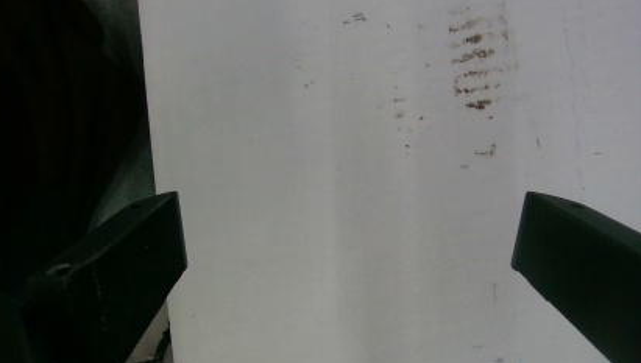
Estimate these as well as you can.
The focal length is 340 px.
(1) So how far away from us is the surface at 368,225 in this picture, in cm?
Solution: The depth is 24.0 cm.
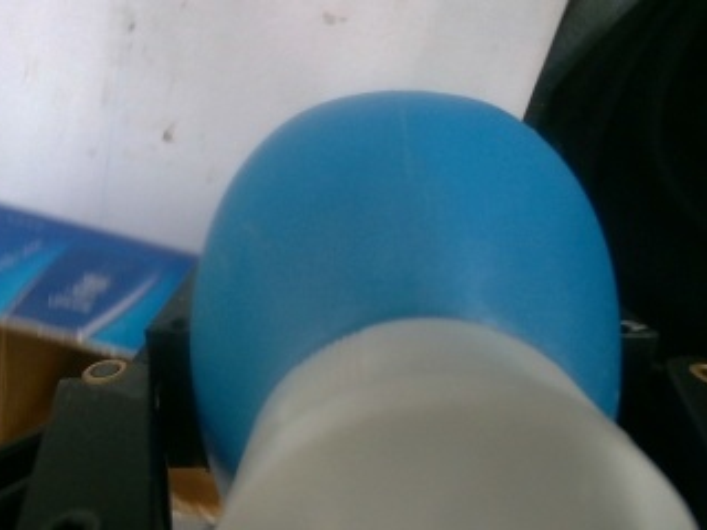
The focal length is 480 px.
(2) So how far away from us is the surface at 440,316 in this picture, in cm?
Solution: The depth is 7.4 cm.
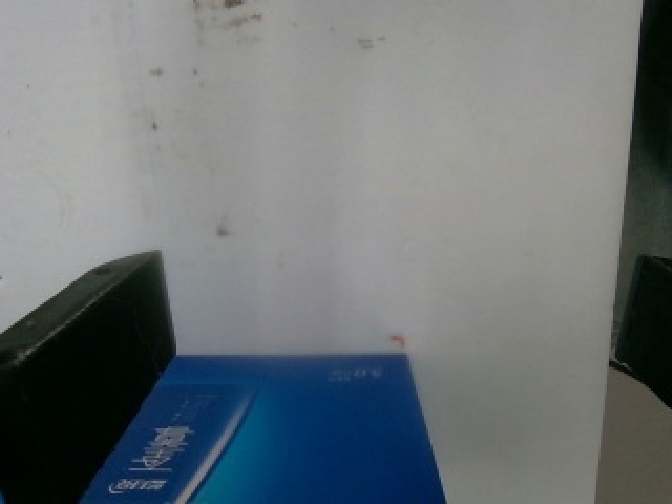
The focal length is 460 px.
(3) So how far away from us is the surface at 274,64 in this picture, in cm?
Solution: The depth is 27.2 cm.
